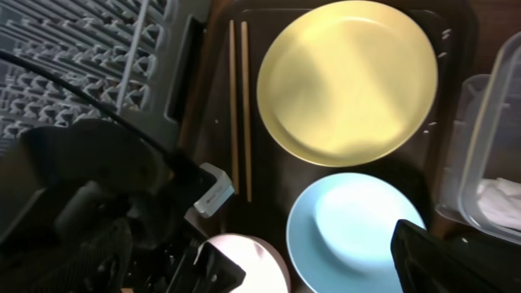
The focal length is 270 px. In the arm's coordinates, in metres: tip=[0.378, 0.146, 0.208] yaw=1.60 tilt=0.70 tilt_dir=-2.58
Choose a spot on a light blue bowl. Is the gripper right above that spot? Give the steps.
Light blue bowl: pixel (350, 207)
Going straight down, the gripper lands at: (334, 206)
Gap right in the image ≈ 0.016 m
Gap up in the image ≈ 0.000 m
Image right, in the arm's axes = (cos(yaw), sin(yaw)) = (cos(1.60), sin(1.60)) = (-0.029, 1.000)
Image up, in the arm's axes = (-sin(yaw), cos(yaw)) = (-1.000, -0.029)
Move = gap right × image right + gap up × image up = 0.016 × (-0.029, 1.000) + 0.000 × (-1.000, -0.029) = (0.000, 0.016) m
Target = tip + move = (0.378, 0.146) + (0.000, 0.016) = (0.378, 0.162) m
Length of the move = √(0.000² + 0.016²) = 0.016 m
Lined up (within 0.02 m)? 0.016 < 0.02, so yes
